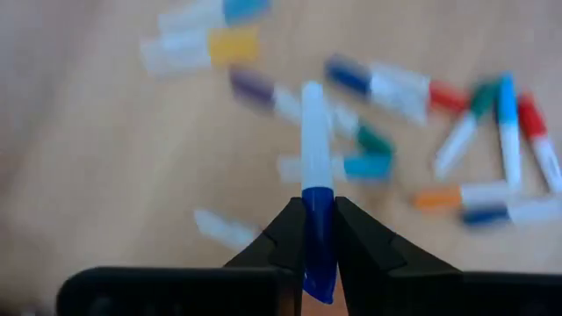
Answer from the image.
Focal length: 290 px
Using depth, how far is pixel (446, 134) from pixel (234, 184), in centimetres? I'd say 18.3 centimeters.
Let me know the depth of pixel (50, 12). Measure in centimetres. Pixel (50, 12) sits about 21.7 centimeters away.
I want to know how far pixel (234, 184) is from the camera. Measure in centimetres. The camera is 22.9 centimeters from pixel (234, 184).
